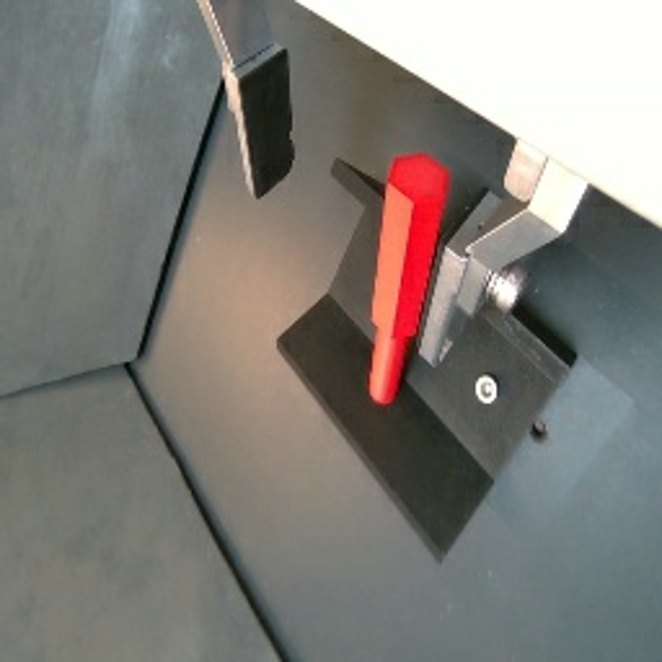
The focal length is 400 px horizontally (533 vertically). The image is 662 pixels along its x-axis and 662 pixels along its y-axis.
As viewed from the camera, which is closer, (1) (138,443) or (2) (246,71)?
(2) (246,71)

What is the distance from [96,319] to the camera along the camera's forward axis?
1.151 ft

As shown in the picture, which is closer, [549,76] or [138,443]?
[549,76]

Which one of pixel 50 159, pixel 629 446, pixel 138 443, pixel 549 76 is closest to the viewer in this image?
pixel 549 76

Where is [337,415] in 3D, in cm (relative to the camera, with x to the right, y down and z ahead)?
(0.7, 3.2, 20.7)

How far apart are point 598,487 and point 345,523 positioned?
137mm

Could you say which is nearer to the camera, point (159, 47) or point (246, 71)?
point (246, 71)

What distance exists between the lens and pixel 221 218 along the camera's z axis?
307 millimetres

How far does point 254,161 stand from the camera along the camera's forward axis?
0.156 metres

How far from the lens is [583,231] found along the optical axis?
176 mm

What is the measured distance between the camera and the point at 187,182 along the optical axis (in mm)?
317

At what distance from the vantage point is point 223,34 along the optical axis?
131 mm

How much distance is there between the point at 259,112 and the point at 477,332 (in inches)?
4.94

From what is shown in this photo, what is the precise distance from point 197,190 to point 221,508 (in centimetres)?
19.0

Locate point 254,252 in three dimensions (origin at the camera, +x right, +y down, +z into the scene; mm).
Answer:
(-49, -42, 289)

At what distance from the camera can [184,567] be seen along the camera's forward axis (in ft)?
0.994

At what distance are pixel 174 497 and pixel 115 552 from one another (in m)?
0.051

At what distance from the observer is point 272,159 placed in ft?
0.533

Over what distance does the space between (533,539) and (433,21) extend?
0.188 metres

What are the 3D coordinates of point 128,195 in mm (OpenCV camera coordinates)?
(-154, -80, 316)

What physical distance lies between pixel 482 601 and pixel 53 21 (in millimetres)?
382

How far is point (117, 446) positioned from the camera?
13.70 inches

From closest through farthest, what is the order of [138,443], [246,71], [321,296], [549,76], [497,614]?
1. [549,76]
2. [246,71]
3. [497,614]
4. [321,296]
5. [138,443]
